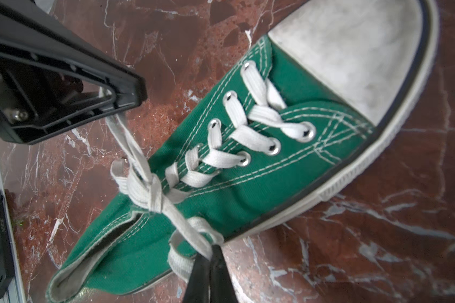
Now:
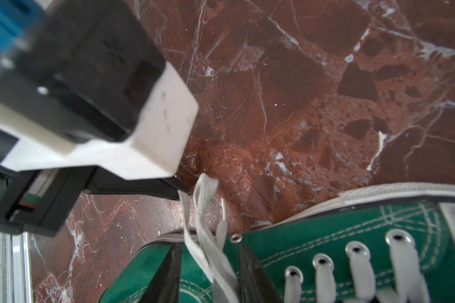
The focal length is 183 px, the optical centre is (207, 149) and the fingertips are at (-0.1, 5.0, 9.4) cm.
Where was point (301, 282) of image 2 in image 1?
[202, 148]
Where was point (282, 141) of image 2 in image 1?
[188, 81]
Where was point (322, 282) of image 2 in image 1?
[212, 136]
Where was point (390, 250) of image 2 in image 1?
[243, 79]
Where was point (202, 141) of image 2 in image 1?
[137, 119]
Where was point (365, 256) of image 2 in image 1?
[234, 97]
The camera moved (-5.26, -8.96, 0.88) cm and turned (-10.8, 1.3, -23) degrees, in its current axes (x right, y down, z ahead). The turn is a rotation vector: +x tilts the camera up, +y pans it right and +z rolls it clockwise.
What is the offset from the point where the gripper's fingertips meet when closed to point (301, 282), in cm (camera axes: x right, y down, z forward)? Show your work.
Match in image 1: (202, 148)
Lens distortion: small
With the camera's turn undone = (202, 148) rotated by (10.8, -1.3, 23) degrees = (206, 111)
Disparity in y = 111 - 282 = -171 px
Pixels from centre = 111 - 149 = -38 px
Depth = (focal length * move down - pixels from centre * move ahead) / disparity = (183 * (-8.96) - (-38) * 0.88) / (-171) = (-1639.68 - (-33.44)) / (-171) = -1606.24 / (-171) = 9.4 cm
Right of the camera ~ 4.9 cm
Down from the camera ~ 6.4 cm
Offset = (right, down, depth) - fingertips = (4.9, 6.4, 9.4) - (-0.1, 5.0, 9.4) = (5.0, 1.4, 0.0) cm
Between the fingers? maybe
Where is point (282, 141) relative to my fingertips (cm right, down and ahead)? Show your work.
Match in image 1: (188, 81)
Lens distortion: small
With the camera's turn undone = (188, 81) rotated by (10.8, -1.3, 23) degrees = (220, 36)
Disparity in y = 36 - 141 = -105 px
Pixels from centre = 36 - 149 = -113 px
Depth = (focal length * move down - pixels from centre * move ahead) / disparity = (183 * (-8.96) - (-113) * 0.88) / (-105) = (-1639.68 - (-99.44)) / (-105) = -1540.24 / (-105) = 14.7 cm
Right of the camera = (x - centre x) * depth / focal length = (282 - 207) * 14.7 / 183 = 6.0 cm
Down from the camera = (y - centre y) * depth / focal length = (141 - 149) * 14.7 / 183 = -0.6 cm
Offset = (right, down, depth) - fingertips = (6.0, -0.6, 14.7) - (-0.1, 5.0, 9.4) = (6.1, -5.6, 5.3) cm
Between the fingers? no
